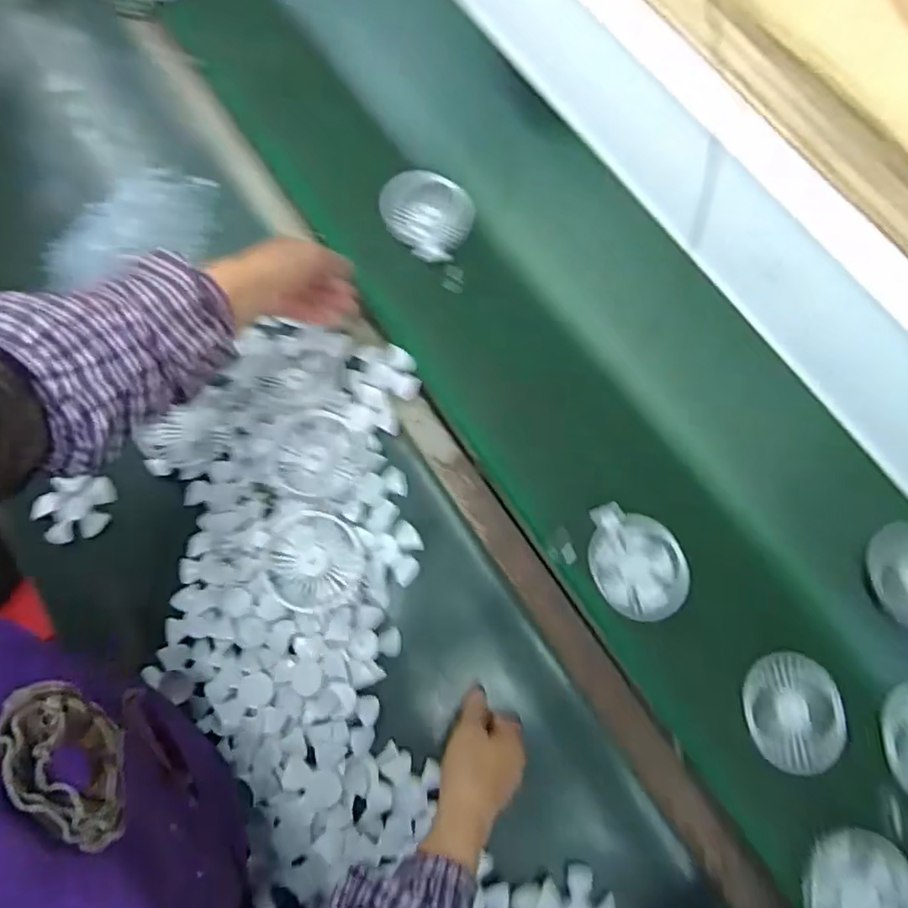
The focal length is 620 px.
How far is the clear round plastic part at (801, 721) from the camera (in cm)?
60.3
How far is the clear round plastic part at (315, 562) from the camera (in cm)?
60.3
